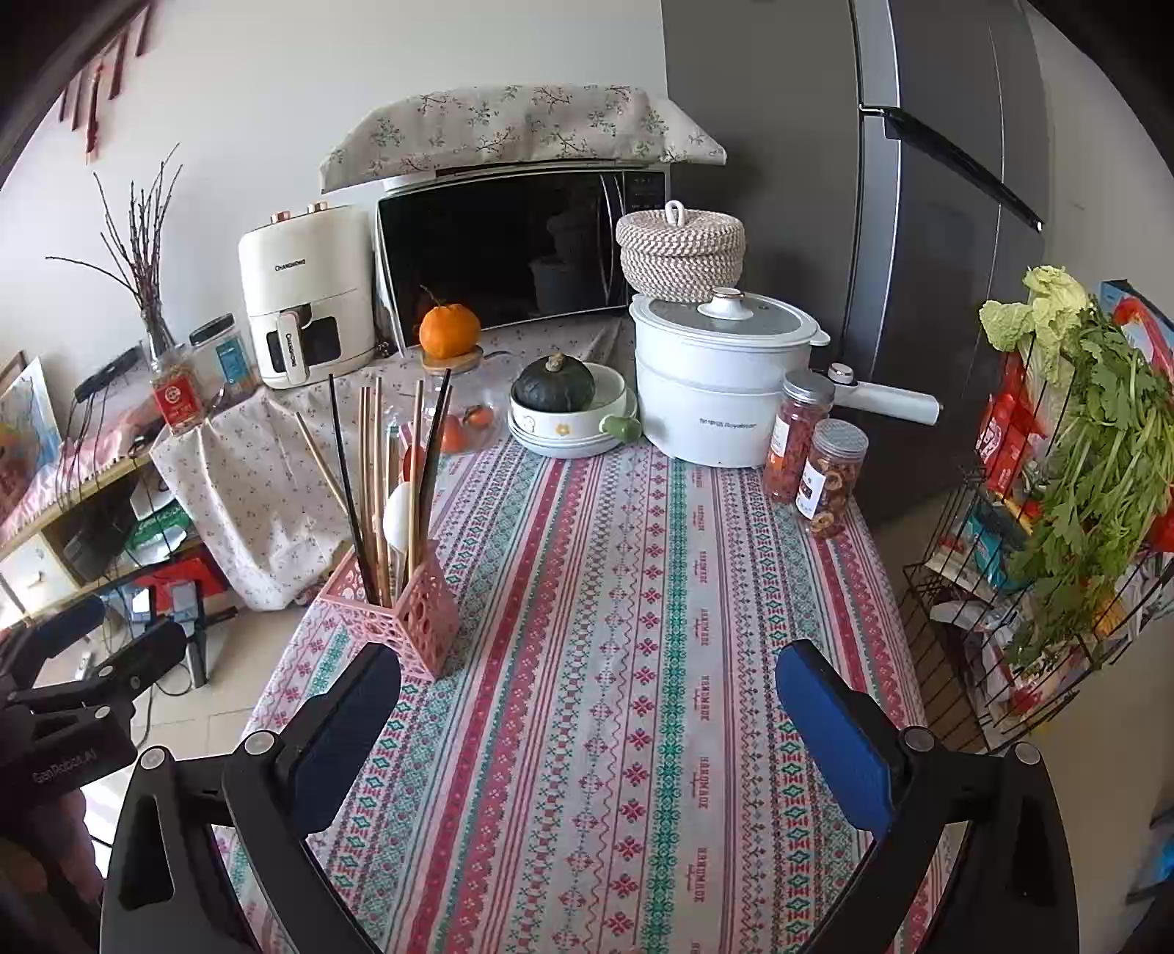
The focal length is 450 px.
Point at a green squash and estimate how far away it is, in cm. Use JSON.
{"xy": [556, 385], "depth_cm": 53.1}
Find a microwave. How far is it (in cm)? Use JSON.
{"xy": [515, 243], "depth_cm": 57.7}
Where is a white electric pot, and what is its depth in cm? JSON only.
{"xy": [711, 362], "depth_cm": 43.9}
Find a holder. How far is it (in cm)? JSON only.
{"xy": [417, 627], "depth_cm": 31.7}
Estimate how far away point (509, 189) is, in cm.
51.5
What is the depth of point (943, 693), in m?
0.418
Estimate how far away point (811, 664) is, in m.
0.092
